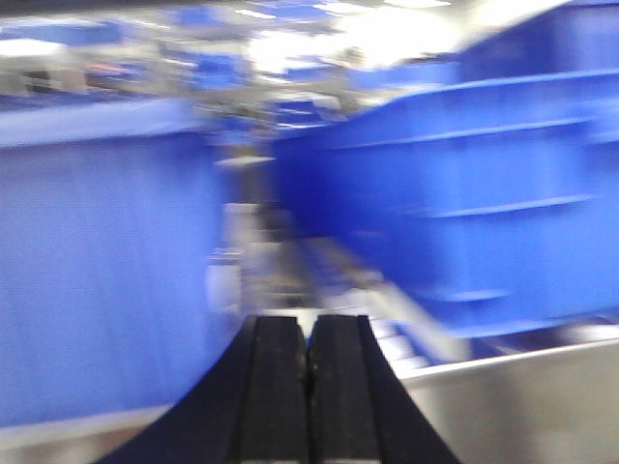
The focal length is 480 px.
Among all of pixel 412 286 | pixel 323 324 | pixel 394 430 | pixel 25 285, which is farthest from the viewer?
pixel 412 286

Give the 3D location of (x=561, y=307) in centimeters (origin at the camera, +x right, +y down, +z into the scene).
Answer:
(17.6, 6.5, 32.3)

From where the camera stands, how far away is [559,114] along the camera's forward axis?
1.009 feet

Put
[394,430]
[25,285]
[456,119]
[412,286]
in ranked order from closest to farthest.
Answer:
[394,430]
[25,285]
[456,119]
[412,286]

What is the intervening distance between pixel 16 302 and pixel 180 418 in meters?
0.198

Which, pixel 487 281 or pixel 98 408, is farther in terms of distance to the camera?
pixel 487 281

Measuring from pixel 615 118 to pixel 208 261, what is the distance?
0.251 meters

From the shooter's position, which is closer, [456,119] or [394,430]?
[394,430]

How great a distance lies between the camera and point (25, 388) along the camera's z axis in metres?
0.247

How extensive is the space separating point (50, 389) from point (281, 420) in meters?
0.217

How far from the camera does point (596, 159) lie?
1.011 feet

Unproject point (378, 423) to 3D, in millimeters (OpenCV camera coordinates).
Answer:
(13, 33, 76)

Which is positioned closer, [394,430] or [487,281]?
[394,430]

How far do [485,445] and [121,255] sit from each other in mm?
223

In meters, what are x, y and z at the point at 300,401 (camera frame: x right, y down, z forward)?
(0.000, 0.033, 0.083)

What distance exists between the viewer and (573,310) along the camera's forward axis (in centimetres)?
32.2

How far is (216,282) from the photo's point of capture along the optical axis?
0.281 m

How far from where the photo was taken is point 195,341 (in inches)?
10.34

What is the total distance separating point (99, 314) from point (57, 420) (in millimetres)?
58

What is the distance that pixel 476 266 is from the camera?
316mm

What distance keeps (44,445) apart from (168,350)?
0.251 ft

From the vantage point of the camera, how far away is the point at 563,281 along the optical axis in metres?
0.322

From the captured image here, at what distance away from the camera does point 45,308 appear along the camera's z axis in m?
0.239
